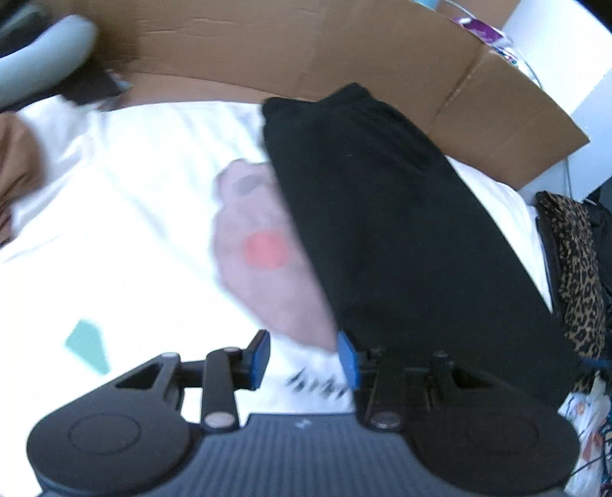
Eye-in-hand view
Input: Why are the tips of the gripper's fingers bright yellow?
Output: They aren't yellow; the fingertips are blue.
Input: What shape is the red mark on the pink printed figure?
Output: Roughly round
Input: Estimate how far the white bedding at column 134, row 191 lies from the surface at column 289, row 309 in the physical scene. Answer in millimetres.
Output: 187
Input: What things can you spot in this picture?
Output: I can see a folded black cloth, white fabric with a printed design, a cardboard box, some leopard-print material and a gripper with blue-tipped fingers.
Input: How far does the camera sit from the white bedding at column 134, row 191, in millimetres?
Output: 231
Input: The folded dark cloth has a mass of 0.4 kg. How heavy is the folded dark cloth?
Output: The folded dark cloth has a mass of 0.4 kg.
